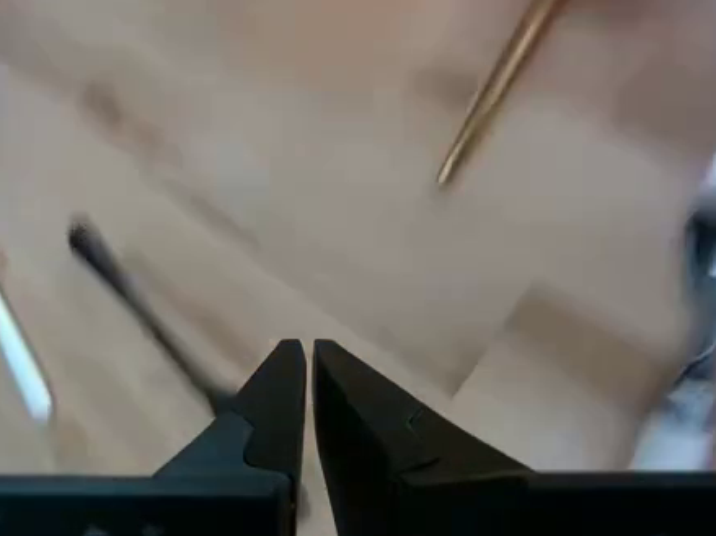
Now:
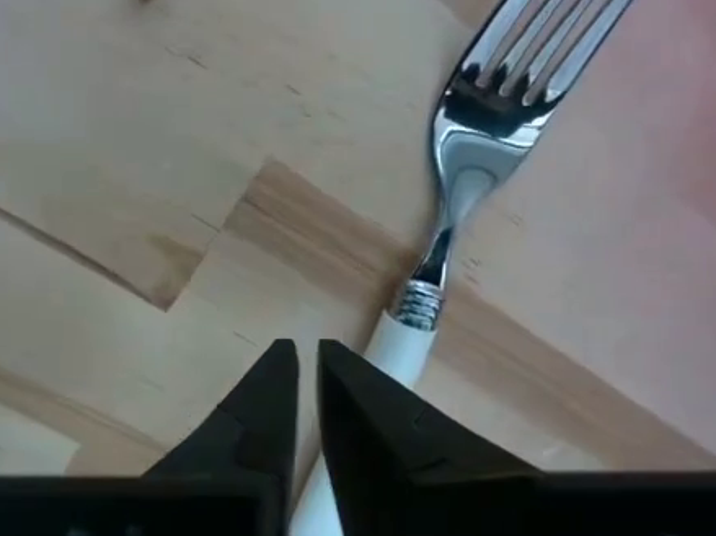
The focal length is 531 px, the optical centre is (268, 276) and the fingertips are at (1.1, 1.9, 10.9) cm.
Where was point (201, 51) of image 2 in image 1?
[483, 214]
